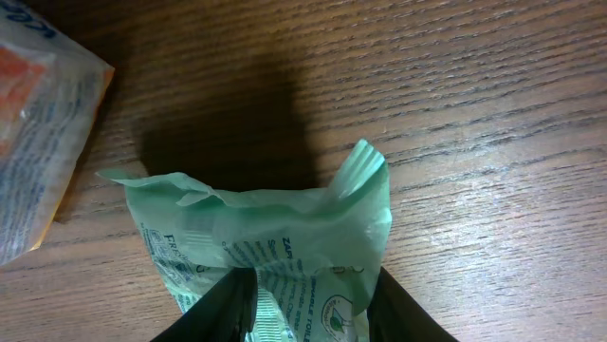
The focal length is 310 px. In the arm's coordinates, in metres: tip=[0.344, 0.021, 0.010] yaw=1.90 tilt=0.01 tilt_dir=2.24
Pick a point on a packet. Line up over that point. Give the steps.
Packet: pixel (55, 77)
Going straight down, the gripper lands at: (300, 283)
Gap right in the picture ~ -0.056 m
Gap up in the picture ~ 0.061 m
Picture right, in the arm's axes = (cos(yaw), sin(yaw)) = (cos(1.90), sin(1.90)) = (-0.323, 0.946)
Picture up, in the arm's axes = (-sin(yaw), cos(yaw)) = (-0.946, -0.323)
Move = gap right * picture right + gap up * picture up = -0.056 * (-0.323, 0.946) + 0.061 * (-0.946, -0.323) = (-0.040, -0.073) m
Goal = tip + move = (0.344, 0.021) + (-0.040, -0.073) = (0.304, -0.052) m
Length of the move = sqrt((-0.040)**2 + (-0.073)**2) = 0.083 m
Already lined up (within 0.02 m)? 0.083 >= 0.02, so no
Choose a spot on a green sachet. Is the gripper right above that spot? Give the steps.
Green sachet: pixel (306, 234)
Going straight down, the gripper lands at: (300, 283)
Gap right in the picture ~ 0.001 m
Gap up in the picture ~ 0.023 m
Picture right, in the arm's axes = (cos(yaw), sin(yaw)) = (cos(1.90), sin(1.90)) = (-0.323, 0.946)
Picture up, in the arm's axes = (-sin(yaw), cos(yaw)) = (-0.946, -0.323)
Move = gap right * picture right + gap up * picture up = 0.001 * (-0.323, 0.946) + 0.023 * (-0.946, -0.323) = (-0.022, -0.006) m
Goal = tip + move = (0.344, 0.021) + (-0.022, -0.006) = (0.322, 0.015) m
Length of the move = sqrt((-0.022)**2 + (-0.006)**2) = 0.023 m
Lined up (within 0.02 m)? 0.023 >= 0.02, so no
